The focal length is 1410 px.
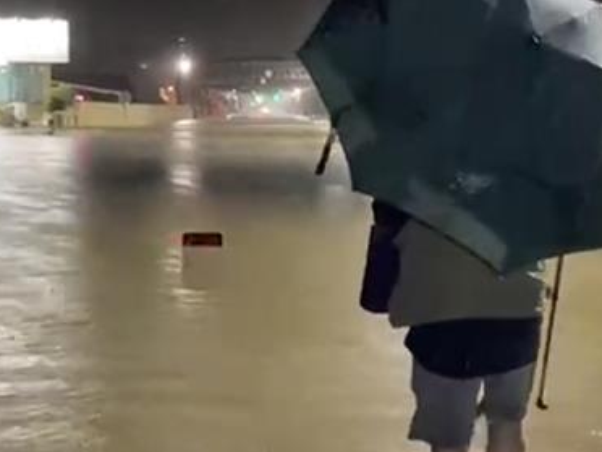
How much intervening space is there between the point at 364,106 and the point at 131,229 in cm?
1018

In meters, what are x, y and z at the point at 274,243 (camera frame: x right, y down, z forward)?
(-0.26, 0.17, 13.46)

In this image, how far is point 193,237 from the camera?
1091 cm

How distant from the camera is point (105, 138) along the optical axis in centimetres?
4132

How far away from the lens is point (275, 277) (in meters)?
11.2

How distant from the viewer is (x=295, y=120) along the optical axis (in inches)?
2619

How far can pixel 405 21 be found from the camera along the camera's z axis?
4.33 metres

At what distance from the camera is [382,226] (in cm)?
449

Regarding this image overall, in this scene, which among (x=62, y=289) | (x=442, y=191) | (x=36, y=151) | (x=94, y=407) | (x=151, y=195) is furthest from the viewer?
(x=36, y=151)

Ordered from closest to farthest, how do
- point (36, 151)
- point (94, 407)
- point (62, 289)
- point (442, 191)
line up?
point (442, 191) → point (94, 407) → point (62, 289) → point (36, 151)

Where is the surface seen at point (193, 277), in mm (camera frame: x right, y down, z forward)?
(-833, 400, 10846)

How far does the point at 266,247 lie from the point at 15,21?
5199 centimetres

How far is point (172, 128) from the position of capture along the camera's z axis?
175 feet

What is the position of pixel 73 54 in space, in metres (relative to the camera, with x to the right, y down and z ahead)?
(-11.94, -9.00, 73.69)

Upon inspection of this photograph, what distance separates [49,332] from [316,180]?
48.5ft

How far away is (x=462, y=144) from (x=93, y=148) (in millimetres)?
30237

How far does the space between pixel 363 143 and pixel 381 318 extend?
5.15 m

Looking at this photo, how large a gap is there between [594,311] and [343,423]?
3.86 m

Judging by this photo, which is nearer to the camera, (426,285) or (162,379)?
(426,285)

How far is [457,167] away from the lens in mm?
4270

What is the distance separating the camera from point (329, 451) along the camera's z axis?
5.99 m

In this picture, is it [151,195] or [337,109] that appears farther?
[151,195]

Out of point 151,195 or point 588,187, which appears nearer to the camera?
point 588,187
